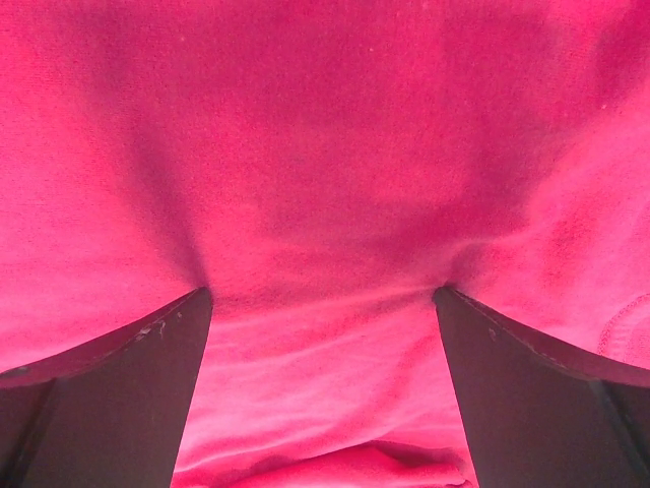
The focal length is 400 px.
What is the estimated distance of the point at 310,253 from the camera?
0.445 ft

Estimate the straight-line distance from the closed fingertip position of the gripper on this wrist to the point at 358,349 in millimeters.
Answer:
36

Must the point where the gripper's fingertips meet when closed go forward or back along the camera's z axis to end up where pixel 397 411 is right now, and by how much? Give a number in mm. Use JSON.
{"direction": "forward", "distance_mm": 52}

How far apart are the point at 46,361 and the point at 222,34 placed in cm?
8.2

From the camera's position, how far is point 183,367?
0.395 ft

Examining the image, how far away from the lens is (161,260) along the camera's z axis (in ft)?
0.46

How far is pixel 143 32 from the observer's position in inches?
3.62

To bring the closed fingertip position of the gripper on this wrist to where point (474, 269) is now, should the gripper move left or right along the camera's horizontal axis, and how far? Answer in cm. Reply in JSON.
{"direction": "right", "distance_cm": 5.4}

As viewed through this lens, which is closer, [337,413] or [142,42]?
[142,42]

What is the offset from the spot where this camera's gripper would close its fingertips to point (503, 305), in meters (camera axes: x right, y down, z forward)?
(0.069, 0.004, 0.001)

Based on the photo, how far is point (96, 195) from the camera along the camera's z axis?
0.12 meters

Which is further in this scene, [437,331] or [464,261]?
[437,331]

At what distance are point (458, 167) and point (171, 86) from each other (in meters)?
0.08

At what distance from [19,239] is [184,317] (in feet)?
0.22

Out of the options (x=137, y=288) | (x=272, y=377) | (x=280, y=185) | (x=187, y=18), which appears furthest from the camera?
(x=272, y=377)

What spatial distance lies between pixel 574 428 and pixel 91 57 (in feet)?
0.43

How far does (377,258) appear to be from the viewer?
13.6 centimetres

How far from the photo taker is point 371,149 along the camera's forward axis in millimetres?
110

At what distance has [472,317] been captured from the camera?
0.11m

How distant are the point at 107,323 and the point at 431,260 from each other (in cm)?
13.2

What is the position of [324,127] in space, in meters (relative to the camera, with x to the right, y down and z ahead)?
(0.000, -0.033, 0.106)

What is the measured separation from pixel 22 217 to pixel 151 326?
0.218 feet

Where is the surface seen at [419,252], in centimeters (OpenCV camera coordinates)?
(3.2, 0.1, 13.4)

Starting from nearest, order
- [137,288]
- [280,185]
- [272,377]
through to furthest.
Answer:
[280,185], [137,288], [272,377]

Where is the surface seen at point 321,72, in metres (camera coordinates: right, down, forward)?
(-0.001, -0.044, 0.097)

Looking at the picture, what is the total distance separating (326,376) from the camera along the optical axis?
0.18 m

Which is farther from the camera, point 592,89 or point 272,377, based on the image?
point 272,377
